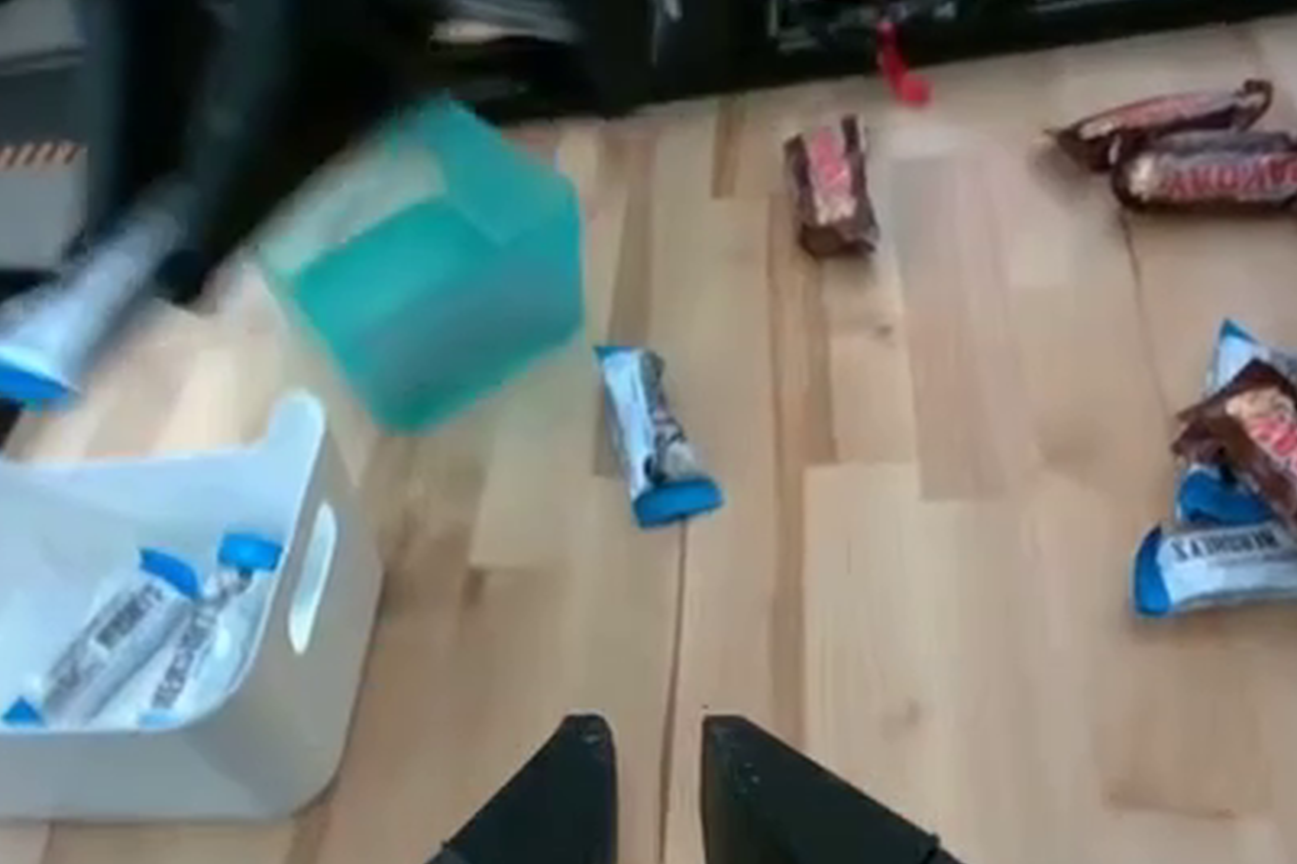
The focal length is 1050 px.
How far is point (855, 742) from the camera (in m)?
0.339
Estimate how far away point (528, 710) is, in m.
0.375
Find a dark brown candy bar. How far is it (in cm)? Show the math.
Pixel: (1123, 127)
Opposite edges: (1067, 152), (1271, 90)
Span in pixels = √((1271 - 1067)² + (152 - 90)²) = 213 px
Actual span ≈ 9.1 cm
Depth = focal length × actual span / span in pixels = 1050 × 9.1 / 213 = 44.9 cm
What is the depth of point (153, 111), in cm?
24.3
